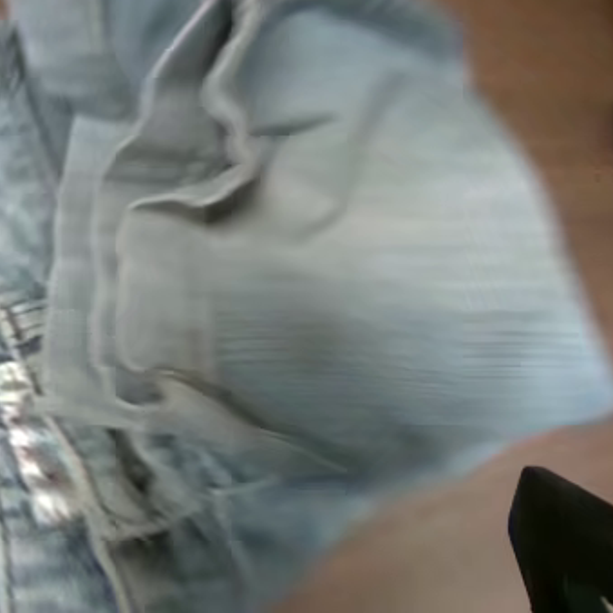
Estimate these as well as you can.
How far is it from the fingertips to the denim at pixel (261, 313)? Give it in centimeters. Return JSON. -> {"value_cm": 12}
